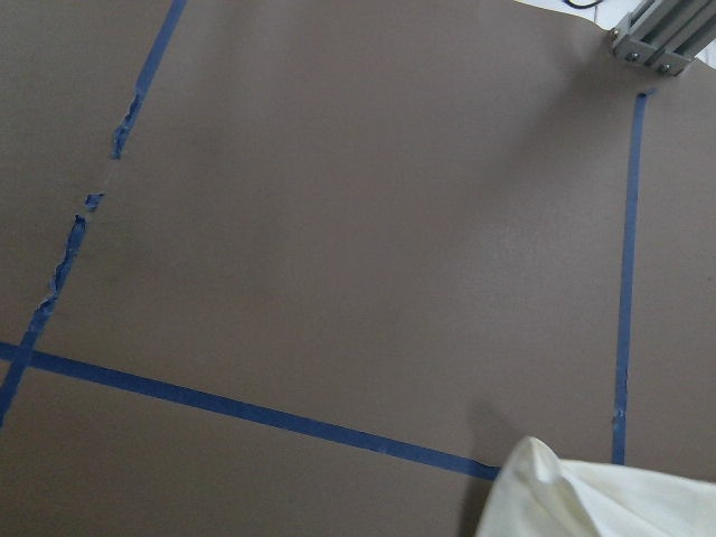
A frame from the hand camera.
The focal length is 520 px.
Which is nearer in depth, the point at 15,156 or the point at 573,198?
The point at 15,156.
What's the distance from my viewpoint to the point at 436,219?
395 mm.
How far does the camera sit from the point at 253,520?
315 mm.
